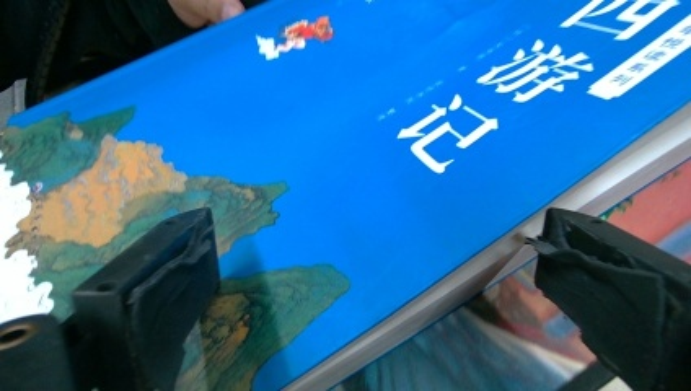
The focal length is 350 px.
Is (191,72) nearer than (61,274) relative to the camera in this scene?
No

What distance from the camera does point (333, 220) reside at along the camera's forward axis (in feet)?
0.31

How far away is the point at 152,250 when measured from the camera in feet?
0.22

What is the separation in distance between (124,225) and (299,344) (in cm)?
7.5

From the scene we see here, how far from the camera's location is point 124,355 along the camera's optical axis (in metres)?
0.06

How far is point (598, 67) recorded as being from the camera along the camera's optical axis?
0.11m

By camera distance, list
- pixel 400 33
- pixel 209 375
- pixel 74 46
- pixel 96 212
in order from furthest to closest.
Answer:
pixel 74 46 > pixel 400 33 > pixel 96 212 > pixel 209 375

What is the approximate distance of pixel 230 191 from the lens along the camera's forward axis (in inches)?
4.61

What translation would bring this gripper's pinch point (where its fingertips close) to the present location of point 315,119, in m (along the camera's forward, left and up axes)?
(0.016, 0.019, 0.036)

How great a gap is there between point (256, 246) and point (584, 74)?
0.11 metres

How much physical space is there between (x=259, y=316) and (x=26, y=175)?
0.12 m

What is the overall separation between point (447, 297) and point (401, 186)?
0.122 feet

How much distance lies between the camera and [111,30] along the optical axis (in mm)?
273

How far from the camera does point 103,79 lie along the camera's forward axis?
0.535 ft

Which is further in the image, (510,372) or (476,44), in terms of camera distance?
(476,44)

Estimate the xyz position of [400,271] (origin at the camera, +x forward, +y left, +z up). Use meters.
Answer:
(0.089, -0.014, -0.019)

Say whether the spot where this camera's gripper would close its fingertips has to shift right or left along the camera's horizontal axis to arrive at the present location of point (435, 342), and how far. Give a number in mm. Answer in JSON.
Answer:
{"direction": "right", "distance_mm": 20}

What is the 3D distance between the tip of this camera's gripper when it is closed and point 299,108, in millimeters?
54

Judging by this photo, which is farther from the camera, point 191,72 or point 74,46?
point 74,46

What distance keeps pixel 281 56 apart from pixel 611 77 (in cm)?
12.1

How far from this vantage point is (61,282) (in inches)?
3.96

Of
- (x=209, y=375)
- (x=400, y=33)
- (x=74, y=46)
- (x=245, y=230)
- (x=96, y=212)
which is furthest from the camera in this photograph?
(x=74, y=46)

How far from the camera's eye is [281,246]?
10.0 cm

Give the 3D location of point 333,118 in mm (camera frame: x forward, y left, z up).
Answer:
(128, 4, 28)

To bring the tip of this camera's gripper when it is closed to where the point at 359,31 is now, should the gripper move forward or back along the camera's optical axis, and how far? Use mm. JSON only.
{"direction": "forward", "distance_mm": 43}

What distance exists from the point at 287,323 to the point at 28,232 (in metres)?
0.11

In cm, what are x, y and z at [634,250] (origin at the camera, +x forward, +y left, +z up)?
(6.7, -5.5, -1.0)
